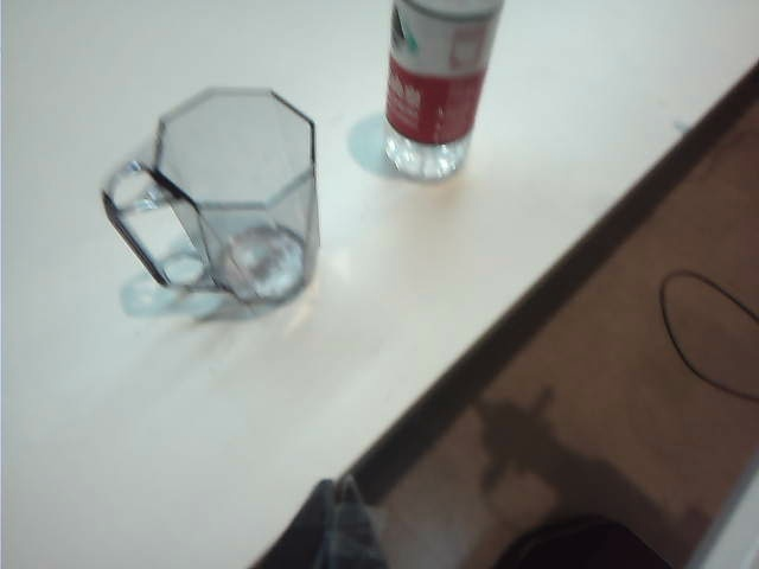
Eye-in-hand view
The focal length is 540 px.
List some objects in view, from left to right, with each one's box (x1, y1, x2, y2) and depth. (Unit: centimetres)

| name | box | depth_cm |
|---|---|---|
| clear glass mug | [102, 89, 319, 305] | 31.2 |
| plastic water bottle | [384, 0, 503, 180] | 31.0 |

